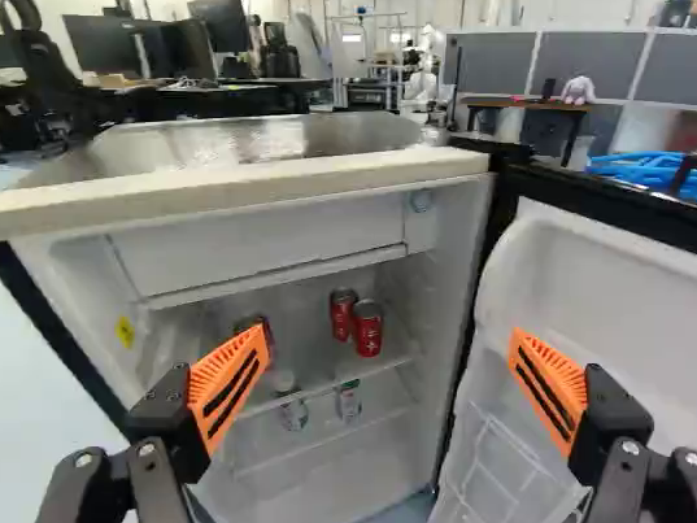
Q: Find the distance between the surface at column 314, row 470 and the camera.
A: Approximately 777 millimeters
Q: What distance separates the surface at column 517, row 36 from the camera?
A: Approximately 2580 millimeters
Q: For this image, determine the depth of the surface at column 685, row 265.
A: Approximately 195 millimeters
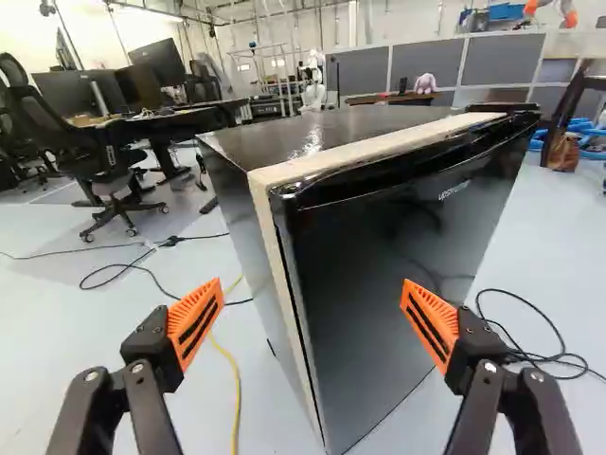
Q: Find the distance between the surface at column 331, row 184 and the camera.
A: Approximately 199 millimeters
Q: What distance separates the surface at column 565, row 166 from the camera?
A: Approximately 2081 millimeters
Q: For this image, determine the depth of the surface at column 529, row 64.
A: Approximately 2617 millimeters
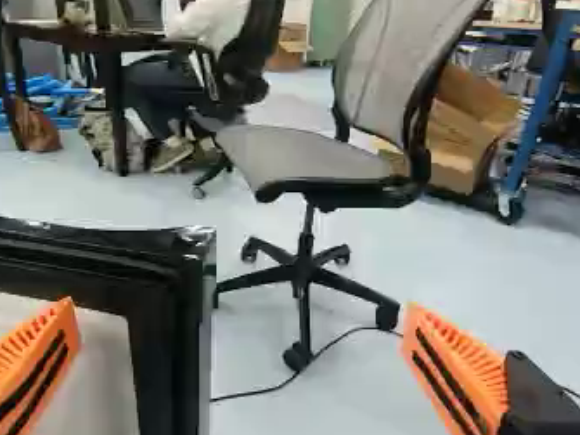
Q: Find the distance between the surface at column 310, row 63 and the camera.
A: Approximately 6944 millimeters
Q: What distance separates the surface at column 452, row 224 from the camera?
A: Approximately 2147 millimeters
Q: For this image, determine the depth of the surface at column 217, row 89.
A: Approximately 1992 millimeters
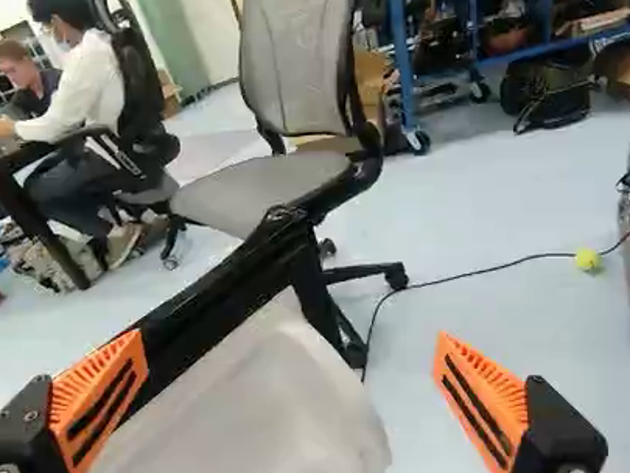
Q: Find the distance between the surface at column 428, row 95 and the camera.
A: Approximately 3021 millimeters
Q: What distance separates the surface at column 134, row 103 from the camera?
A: Approximately 1683 millimeters
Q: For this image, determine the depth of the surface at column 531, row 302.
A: Approximately 1162 millimeters
